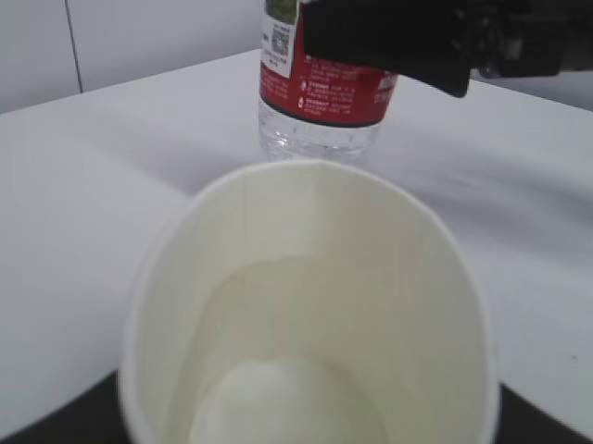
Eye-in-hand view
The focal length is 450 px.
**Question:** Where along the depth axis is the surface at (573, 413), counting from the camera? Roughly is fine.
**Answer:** 18 centimetres

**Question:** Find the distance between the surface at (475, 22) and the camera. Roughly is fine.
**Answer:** 20 centimetres

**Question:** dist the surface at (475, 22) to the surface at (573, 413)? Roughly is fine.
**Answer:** 17 centimetres

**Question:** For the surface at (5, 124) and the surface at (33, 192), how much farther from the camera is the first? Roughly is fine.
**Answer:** 7 centimetres

